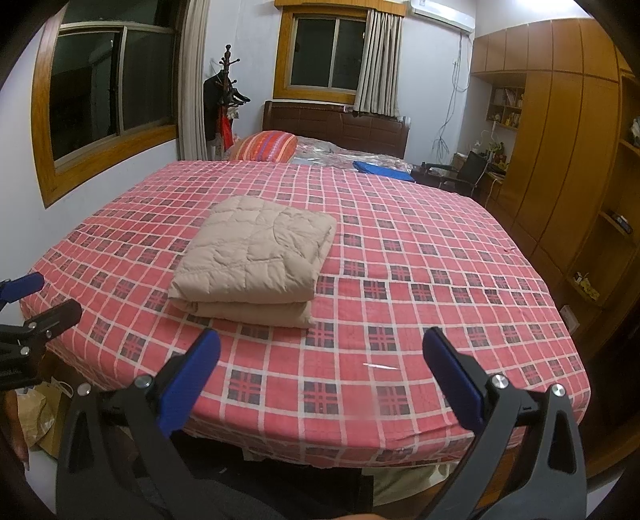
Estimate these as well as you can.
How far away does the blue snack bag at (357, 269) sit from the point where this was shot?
not in frame
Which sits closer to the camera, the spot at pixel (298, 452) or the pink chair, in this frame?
not visible
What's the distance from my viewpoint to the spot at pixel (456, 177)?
2.778m
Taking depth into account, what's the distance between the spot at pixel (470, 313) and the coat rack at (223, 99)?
3.114m
